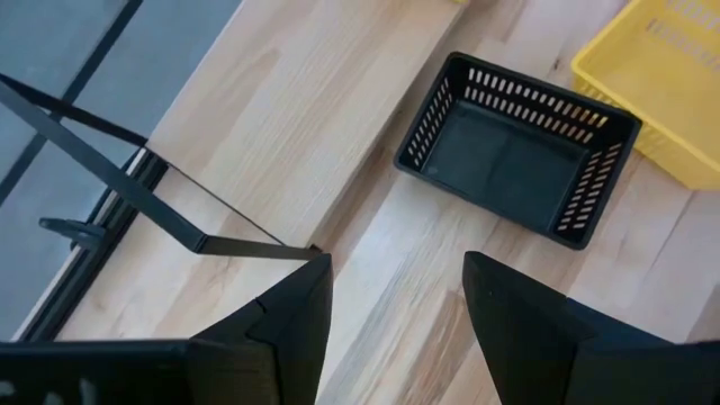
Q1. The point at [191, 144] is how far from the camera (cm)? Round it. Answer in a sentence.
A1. The depth of the point at [191, 144] is 35 centimetres.

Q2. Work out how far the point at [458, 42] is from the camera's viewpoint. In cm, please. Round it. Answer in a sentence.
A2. The z-distance from the camera to the point at [458, 42] is 37 centimetres.

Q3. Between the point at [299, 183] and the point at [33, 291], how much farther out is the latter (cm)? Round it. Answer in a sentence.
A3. Relative to the camera, the point at [33, 291] is deeper than the point at [299, 183] by 107 centimetres.

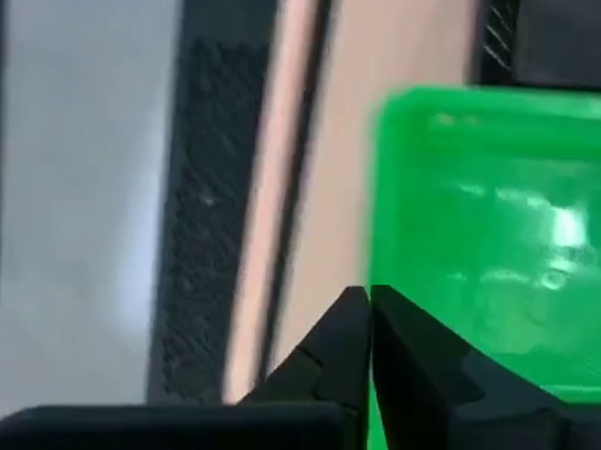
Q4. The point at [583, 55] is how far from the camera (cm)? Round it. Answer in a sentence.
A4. The depth of the point at [583, 55] is 20 centimetres.

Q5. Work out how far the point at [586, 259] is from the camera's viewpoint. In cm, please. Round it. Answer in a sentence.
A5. The z-distance from the camera to the point at [586, 259] is 19 centimetres.

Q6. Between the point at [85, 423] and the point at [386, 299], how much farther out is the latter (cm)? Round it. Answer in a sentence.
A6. Relative to the camera, the point at [386, 299] is deeper than the point at [85, 423] by 6 centimetres.

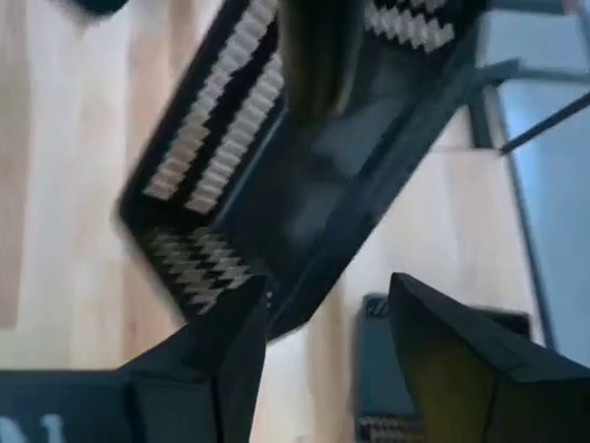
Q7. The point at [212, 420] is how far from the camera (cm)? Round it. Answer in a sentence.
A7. The depth of the point at [212, 420] is 6 centimetres.

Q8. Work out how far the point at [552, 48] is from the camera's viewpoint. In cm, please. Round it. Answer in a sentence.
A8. The z-distance from the camera to the point at [552, 48] is 172 centimetres.

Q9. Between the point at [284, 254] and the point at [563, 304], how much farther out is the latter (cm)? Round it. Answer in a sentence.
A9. Relative to the camera, the point at [563, 304] is deeper than the point at [284, 254] by 121 centimetres.

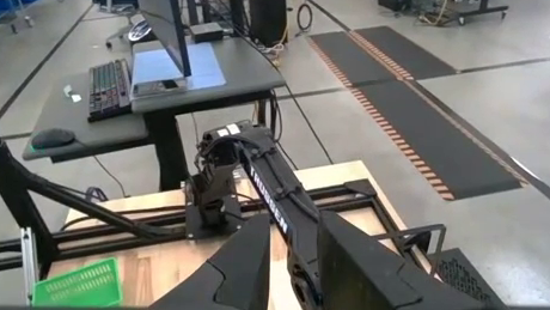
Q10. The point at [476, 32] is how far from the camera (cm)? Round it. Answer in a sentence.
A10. The depth of the point at [476, 32] is 436 centimetres.

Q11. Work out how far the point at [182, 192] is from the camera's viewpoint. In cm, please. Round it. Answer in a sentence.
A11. The z-distance from the camera to the point at [182, 192] is 100 centimetres.

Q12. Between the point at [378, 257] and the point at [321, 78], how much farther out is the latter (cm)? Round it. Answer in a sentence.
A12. Relative to the camera, the point at [321, 78] is deeper than the point at [378, 257] by 354 centimetres.

